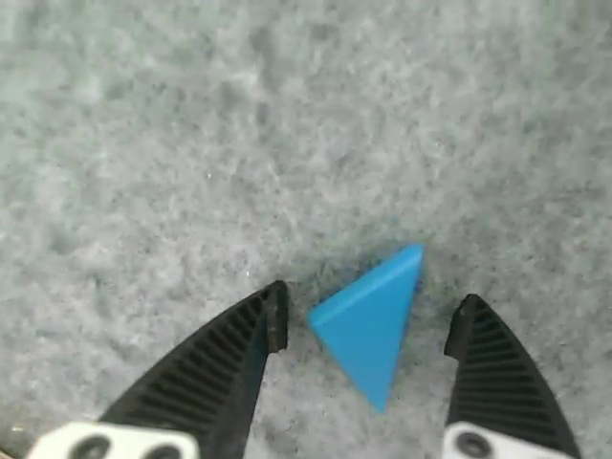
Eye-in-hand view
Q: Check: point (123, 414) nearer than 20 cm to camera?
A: Yes
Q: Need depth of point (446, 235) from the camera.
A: 11.4 cm
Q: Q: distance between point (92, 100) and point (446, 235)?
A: 9.3 cm
